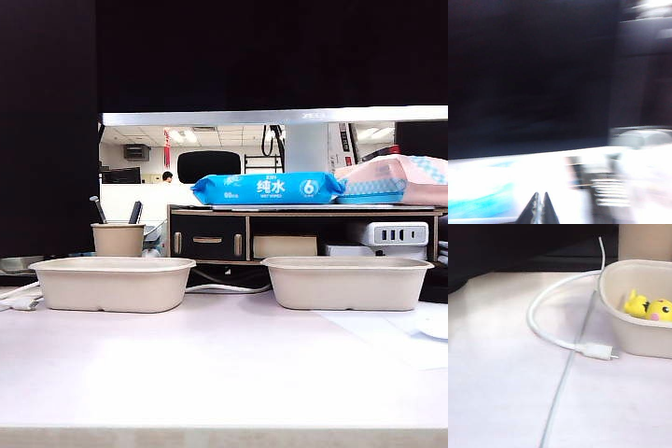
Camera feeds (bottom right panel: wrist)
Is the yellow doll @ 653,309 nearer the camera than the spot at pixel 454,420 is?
no

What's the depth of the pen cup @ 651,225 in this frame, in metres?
0.360 metres

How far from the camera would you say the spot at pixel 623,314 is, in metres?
0.299 metres

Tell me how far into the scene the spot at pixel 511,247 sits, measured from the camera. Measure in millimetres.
352 millimetres

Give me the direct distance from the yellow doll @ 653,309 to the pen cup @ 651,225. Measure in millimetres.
86 millimetres

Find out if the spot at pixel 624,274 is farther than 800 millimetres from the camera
no

